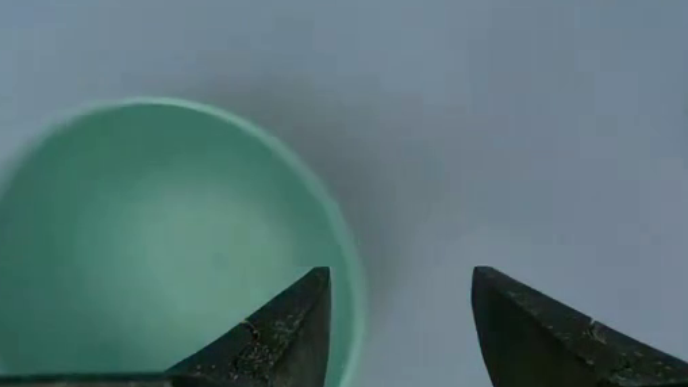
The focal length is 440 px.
Along the camera's viewing axis, the spot at pixel (330, 251) is nine inches out.
The camera is separated from the spot at pixel (237, 214) by nine inches.
The vector from the spot at pixel (330, 251) to the spot at pixel (237, 214) has a length of two inches.
